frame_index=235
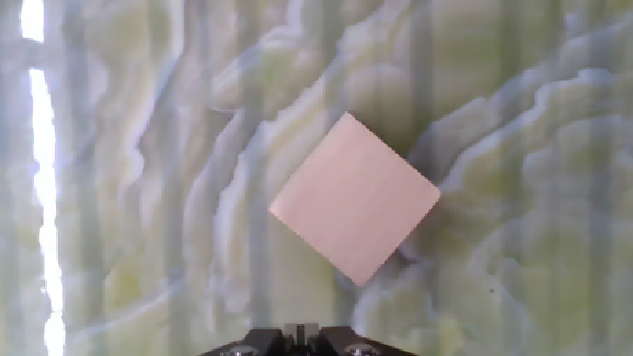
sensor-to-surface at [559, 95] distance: 0.285 metres
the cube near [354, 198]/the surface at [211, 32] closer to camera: the cube near [354, 198]
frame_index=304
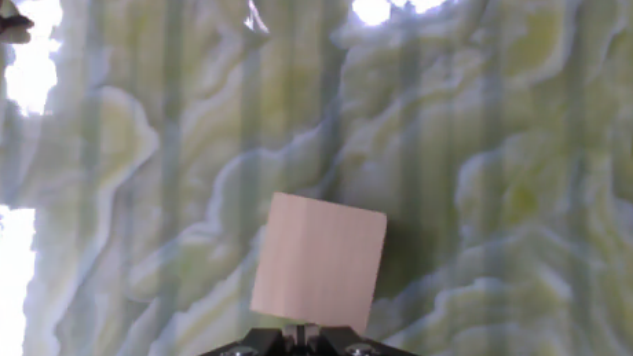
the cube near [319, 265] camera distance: 0.252 metres
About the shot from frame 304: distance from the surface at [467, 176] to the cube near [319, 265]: 0.097 metres
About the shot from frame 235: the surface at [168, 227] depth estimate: 0.295 metres
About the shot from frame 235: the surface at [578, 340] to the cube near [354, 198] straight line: 0.139 metres
